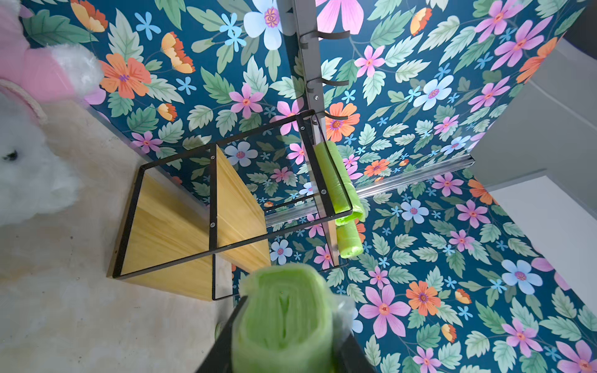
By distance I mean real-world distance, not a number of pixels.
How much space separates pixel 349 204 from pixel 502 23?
18.68 inches

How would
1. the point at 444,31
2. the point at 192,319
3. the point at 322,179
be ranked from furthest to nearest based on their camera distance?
the point at 192,319 → the point at 444,31 → the point at 322,179

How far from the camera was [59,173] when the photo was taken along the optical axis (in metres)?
0.220

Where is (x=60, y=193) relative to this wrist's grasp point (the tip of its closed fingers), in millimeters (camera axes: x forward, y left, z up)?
(130, 247, 46)

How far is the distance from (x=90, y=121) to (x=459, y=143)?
97.6 centimetres

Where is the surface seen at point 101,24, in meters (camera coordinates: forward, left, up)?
(0.307, 0.275, 0.227)

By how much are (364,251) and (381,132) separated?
1.267 ft

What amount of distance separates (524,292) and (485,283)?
87 millimetres

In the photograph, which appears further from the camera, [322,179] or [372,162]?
[372,162]

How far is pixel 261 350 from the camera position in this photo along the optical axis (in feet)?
0.208

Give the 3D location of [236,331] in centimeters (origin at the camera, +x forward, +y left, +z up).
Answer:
(7.1, 1.8, -4.6)

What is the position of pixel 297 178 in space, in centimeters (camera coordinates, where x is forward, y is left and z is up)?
(71.3, -2.8, 2.9)

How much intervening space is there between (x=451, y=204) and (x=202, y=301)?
0.847 m

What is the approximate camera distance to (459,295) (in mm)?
615

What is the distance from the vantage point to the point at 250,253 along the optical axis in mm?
426

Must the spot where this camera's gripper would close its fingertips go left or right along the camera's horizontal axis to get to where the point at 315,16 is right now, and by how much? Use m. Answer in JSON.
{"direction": "right", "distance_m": 0.040}

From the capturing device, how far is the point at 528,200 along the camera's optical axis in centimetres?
74.2

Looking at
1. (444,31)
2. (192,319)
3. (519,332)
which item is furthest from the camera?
(519,332)

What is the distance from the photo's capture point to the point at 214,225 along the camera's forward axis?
0.320m

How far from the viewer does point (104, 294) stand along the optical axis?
0.304 metres

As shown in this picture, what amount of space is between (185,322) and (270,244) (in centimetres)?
41.3

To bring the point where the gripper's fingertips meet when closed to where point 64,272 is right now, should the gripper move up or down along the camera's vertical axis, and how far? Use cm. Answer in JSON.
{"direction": "down", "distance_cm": 4.9}

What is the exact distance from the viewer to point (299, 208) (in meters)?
0.845

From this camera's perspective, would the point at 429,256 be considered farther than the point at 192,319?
Yes

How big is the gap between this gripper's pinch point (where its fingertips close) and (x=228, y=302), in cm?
65.1

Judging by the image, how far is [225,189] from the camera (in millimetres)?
383

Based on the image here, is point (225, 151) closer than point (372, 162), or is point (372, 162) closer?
point (225, 151)
